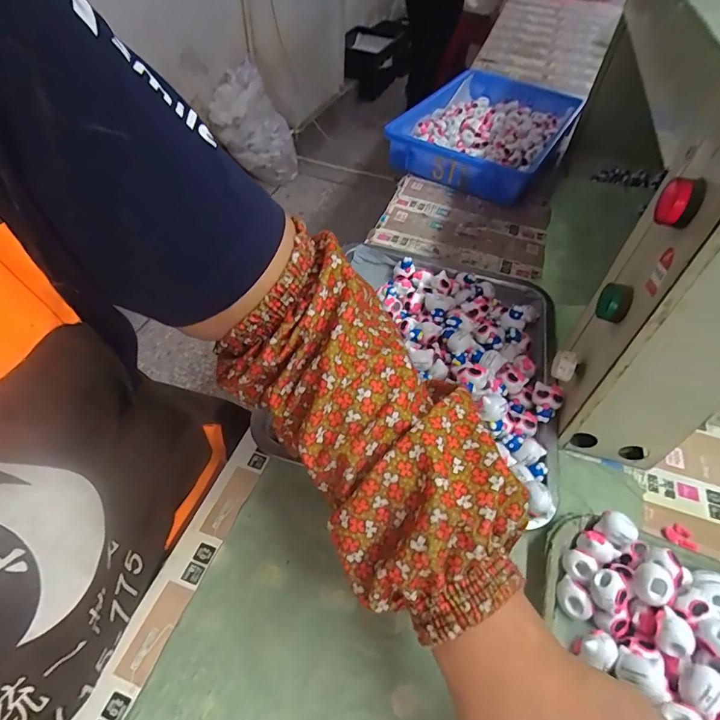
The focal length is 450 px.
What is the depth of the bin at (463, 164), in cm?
79.4
